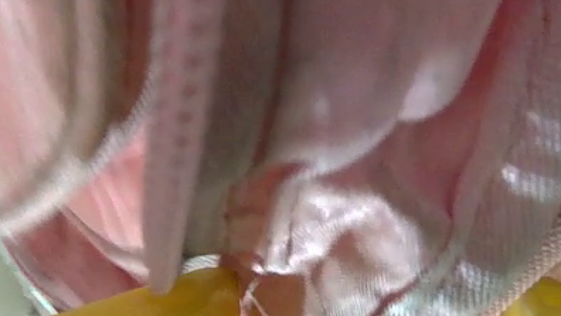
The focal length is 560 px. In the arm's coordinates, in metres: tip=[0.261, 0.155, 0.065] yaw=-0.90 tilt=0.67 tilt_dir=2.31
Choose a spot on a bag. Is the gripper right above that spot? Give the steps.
Bag: pixel (448, 37)
Spot straight below the gripper: (363, 294)
Error right in the image: about 0.006 m
Error up in the image: about 0.046 m
Image right, in the arm's axes = (cos(yaw), sin(yaw)) = (cos(-0.90), sin(-0.90)) = (0.622, -0.783)
Image up, in the arm's axes = (-sin(yaw), cos(yaw)) = (0.783, 0.622)
Move = error right * image right + error up * image up = 0.006 * (0.622, -0.783) + 0.046 * (0.783, 0.622) = (0.040, 0.024) m
Target = tip + move = (0.261, 0.155) + (0.040, 0.024) = (0.301, 0.179) m
Length of the move = sqrt(0.040^2 + 0.024^2) = 0.047 m
Lined up (within 0.02 m)? 0.047 >= 0.02, so no
